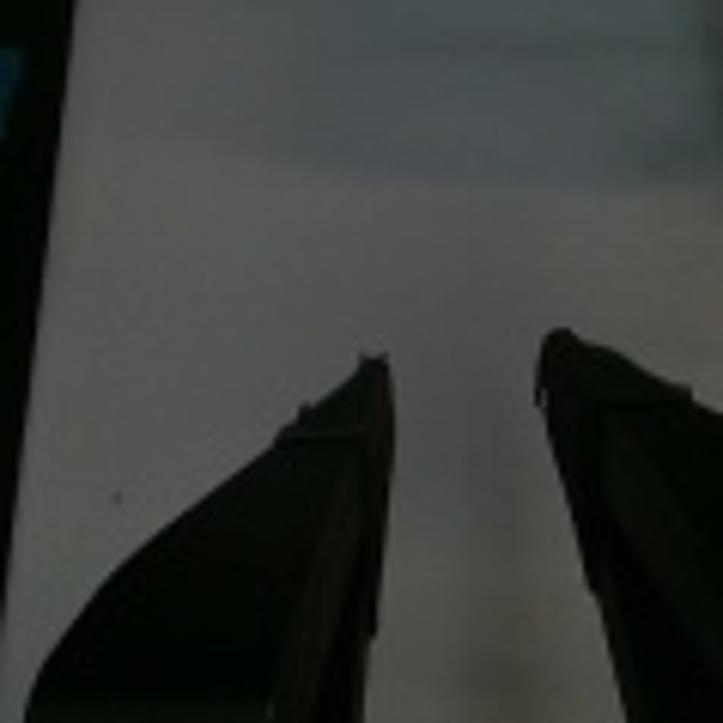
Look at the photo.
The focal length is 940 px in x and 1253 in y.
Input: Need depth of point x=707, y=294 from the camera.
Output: 23.9 centimeters
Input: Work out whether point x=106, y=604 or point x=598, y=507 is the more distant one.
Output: Point x=598, y=507
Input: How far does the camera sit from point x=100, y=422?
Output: 23.3 centimeters
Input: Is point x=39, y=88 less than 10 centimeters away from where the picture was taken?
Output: No
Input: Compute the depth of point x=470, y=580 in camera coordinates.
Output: 21.9 centimeters
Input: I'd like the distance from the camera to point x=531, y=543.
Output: 22.1 centimeters
